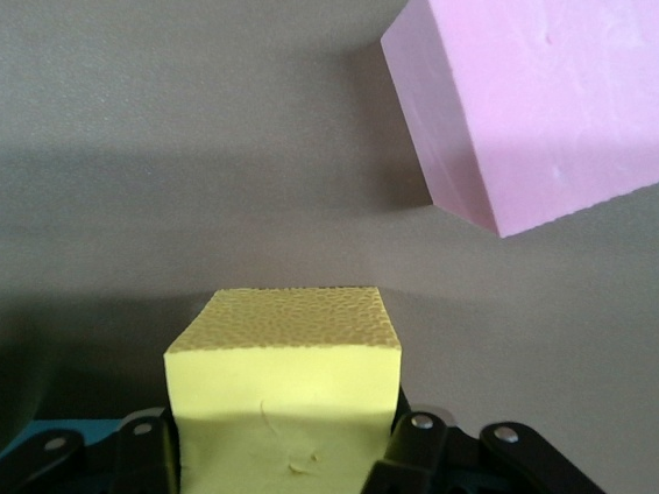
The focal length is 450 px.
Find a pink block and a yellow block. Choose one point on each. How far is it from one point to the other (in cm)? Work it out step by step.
Pink block: pixel (539, 60), depth ≈ 10.4 cm
Yellow block: pixel (283, 376), depth ≈ 10.9 cm
Gap across the image ≈ 9.6 cm
Depth gap = 10.9 - 10.4 = 0.5 cm
Total distance = sqrt(gap across the image^2 + depth gap^2) = sqrt(9.6^2 + 0.5^2) = 9.6 cm
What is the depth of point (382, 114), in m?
0.162
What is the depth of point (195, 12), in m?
0.155
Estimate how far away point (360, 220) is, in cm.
16.7
